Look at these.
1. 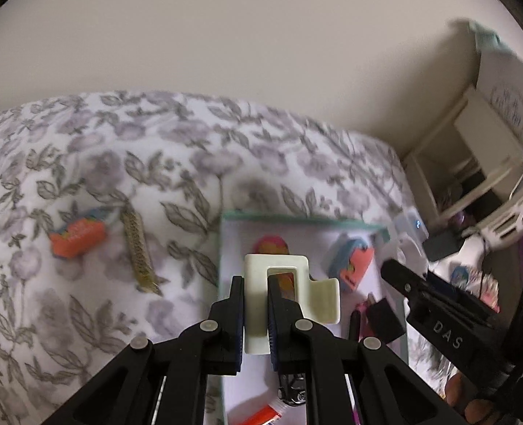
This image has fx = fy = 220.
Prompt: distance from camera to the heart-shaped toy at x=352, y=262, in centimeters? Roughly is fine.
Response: Looking through the camera, the heart-shaped toy at x=352, y=262 is about 25 centimeters away.

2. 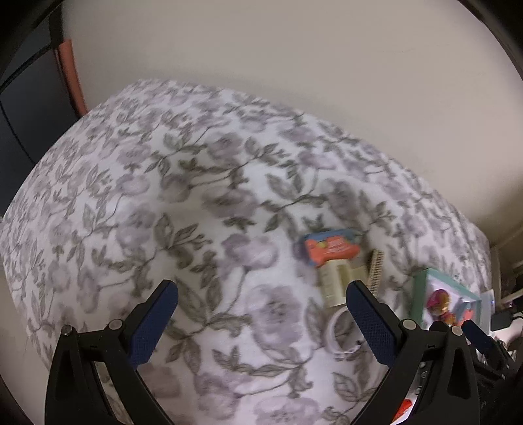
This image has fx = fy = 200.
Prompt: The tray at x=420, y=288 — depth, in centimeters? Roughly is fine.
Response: In this image, the depth of the tray at x=420, y=288 is roughly 21 centimeters.

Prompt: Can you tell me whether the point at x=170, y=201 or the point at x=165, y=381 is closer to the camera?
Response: From the camera's viewpoint, the closer of the point at x=170, y=201 and the point at x=165, y=381 is the point at x=165, y=381.

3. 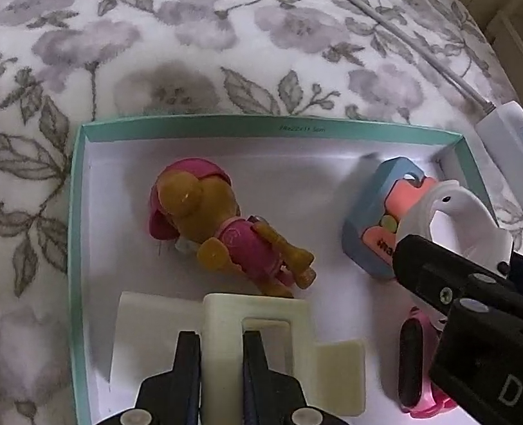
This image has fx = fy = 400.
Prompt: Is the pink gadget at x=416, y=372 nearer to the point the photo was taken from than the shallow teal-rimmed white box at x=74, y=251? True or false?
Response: false

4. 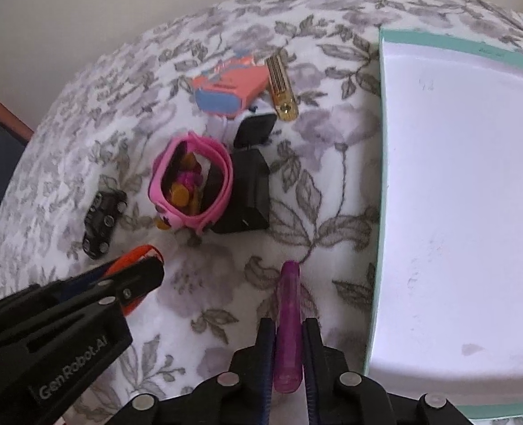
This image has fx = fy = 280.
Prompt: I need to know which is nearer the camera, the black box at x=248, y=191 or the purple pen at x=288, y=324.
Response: Of the black box at x=248, y=191 and the purple pen at x=288, y=324, the shallower in depth is the purple pen.

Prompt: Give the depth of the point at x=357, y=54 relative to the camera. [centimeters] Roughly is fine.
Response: Looking through the camera, the point at x=357, y=54 is about 24 centimeters away.

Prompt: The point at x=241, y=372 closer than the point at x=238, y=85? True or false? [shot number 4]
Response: true

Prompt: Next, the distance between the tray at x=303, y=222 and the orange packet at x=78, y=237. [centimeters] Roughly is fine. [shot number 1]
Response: The 3D distance between the tray at x=303, y=222 and the orange packet at x=78, y=237 comes to 25 centimeters.

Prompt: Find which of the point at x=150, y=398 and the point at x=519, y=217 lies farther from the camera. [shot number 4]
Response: Of the pair the point at x=150, y=398 and the point at x=519, y=217, the one farther out is the point at x=519, y=217.

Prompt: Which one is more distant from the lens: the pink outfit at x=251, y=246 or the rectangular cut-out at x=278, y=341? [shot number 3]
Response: Ranking the pink outfit at x=251, y=246 and the rectangular cut-out at x=278, y=341 by depth, the farther comes out as the pink outfit.

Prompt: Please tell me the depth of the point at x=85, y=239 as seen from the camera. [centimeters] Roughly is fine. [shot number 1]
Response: Relative to the camera, the point at x=85, y=239 sits at a depth of 17 centimeters.

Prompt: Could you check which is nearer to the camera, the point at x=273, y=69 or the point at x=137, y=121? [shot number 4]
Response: Weighing the point at x=273, y=69 against the point at x=137, y=121 for camera distance, the nearer is the point at x=273, y=69.

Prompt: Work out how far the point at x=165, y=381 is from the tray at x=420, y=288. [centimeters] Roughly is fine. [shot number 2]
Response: The vector from the point at x=165, y=381 to the tray at x=420, y=288 has a length of 35 centimeters.

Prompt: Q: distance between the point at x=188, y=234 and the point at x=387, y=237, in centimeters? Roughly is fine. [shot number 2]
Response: The distance of the point at x=188, y=234 from the point at x=387, y=237 is about 28 centimeters.

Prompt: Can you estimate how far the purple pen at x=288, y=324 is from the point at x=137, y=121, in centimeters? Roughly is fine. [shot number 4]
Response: The segment joining the point at x=137, y=121 and the purple pen at x=288, y=324 has a length of 31 centimeters.

